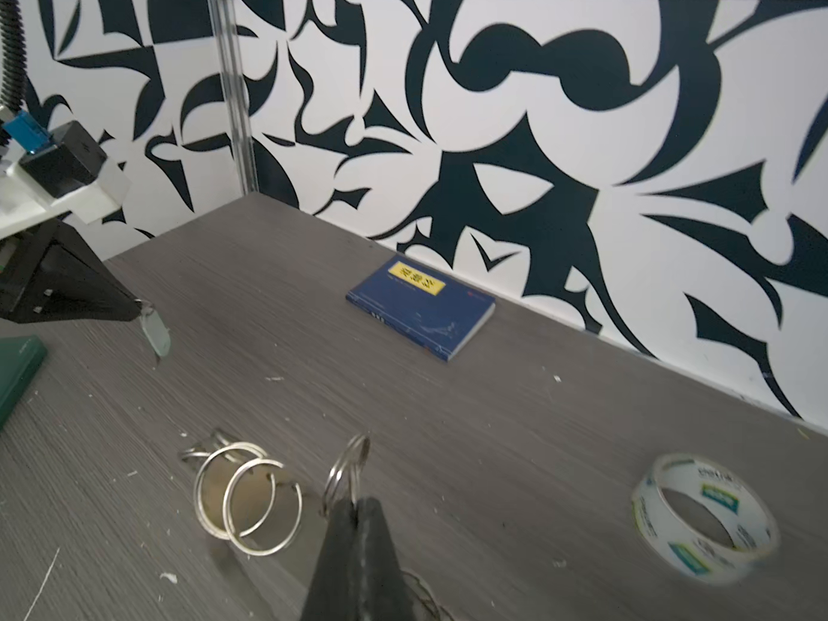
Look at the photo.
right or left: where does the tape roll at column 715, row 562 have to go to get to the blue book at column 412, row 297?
left

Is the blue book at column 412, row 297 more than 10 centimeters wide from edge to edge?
yep

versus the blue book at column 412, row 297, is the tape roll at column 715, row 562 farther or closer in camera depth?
closer

